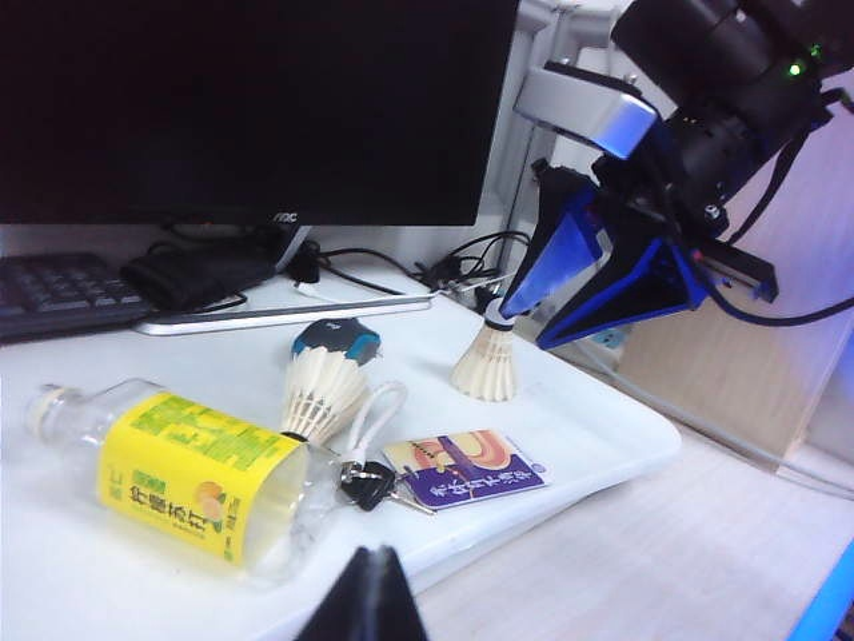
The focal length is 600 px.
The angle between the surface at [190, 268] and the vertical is 74 deg.
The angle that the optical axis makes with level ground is 21 deg.
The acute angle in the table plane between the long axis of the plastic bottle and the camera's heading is 79 deg.
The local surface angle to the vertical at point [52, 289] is 88 deg.
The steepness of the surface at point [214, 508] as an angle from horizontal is 80 deg.
